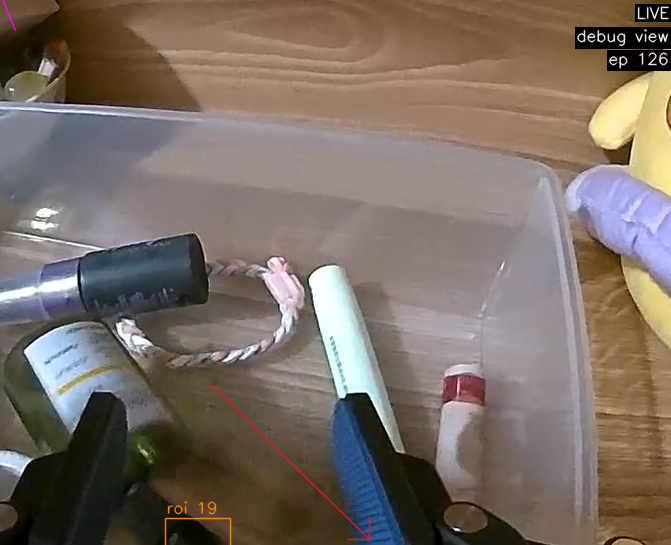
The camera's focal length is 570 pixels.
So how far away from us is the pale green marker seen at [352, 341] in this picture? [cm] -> Roughly 19.6 cm.
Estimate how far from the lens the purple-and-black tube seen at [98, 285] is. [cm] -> 19.0 cm from the camera.
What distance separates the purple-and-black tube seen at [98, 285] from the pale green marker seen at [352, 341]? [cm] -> 9.2 cm or so.
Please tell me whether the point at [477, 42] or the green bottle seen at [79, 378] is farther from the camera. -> My answer is the point at [477, 42].
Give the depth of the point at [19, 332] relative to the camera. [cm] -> Roughly 20.7 cm.
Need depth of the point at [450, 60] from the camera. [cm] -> Looks like 27.6 cm.
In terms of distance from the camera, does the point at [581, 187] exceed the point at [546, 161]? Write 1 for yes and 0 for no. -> 0
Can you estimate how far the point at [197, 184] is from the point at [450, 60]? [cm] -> Estimated: 15.3 cm.
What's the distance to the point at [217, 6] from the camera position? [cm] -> Its depth is about 26.9 cm.
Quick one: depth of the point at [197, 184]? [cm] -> I'd say 20.3 cm.
